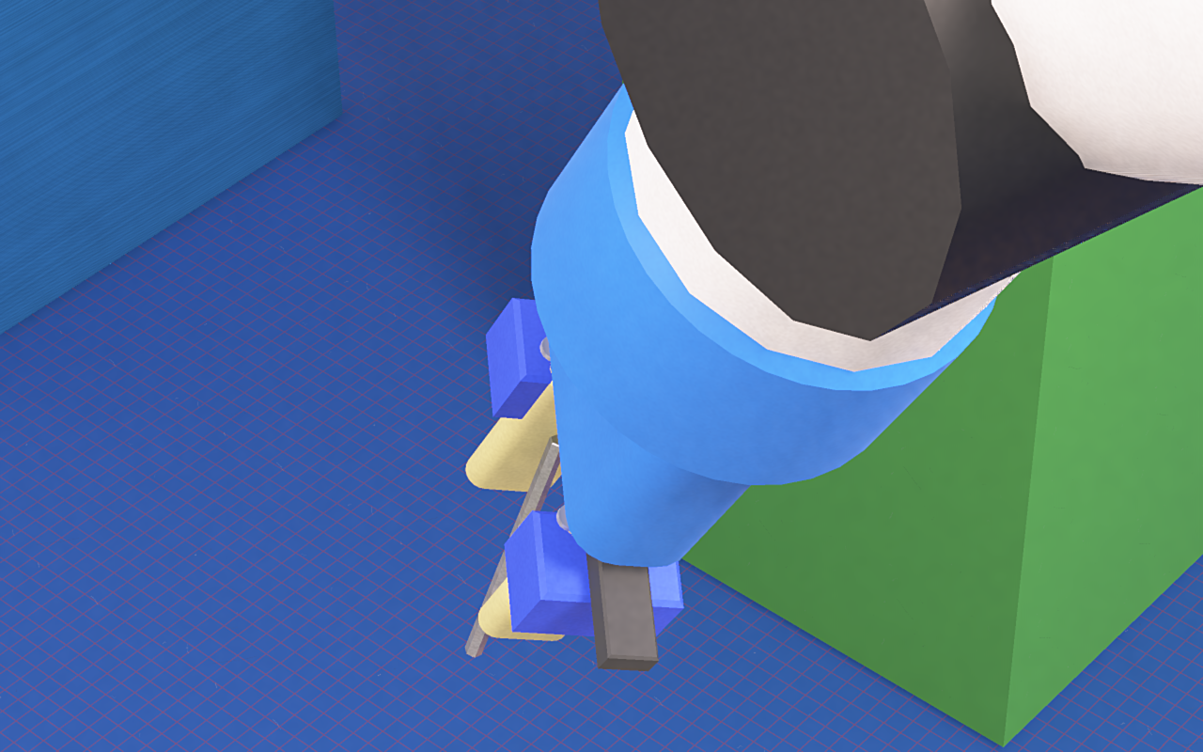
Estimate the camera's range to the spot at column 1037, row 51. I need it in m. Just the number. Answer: 0.384
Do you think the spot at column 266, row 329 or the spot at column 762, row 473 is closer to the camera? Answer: spot at column 762, row 473
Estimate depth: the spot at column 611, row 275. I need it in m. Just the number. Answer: 0.489
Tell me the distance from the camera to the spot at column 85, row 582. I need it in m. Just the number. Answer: 1.999
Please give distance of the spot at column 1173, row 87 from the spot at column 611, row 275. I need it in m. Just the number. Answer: 0.144
